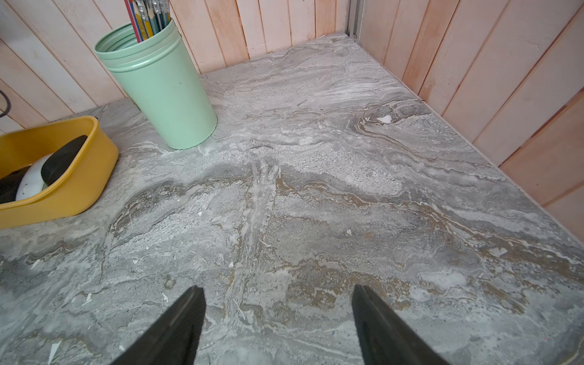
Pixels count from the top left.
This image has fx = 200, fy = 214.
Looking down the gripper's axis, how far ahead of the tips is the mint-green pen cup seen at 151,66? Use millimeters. about 241 millimeters
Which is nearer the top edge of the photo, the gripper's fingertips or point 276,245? point 276,245
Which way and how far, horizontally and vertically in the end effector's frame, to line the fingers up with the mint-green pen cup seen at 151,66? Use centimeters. left by 17.4 centimeters / up by 9.3 centimeters
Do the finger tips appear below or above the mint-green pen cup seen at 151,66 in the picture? below
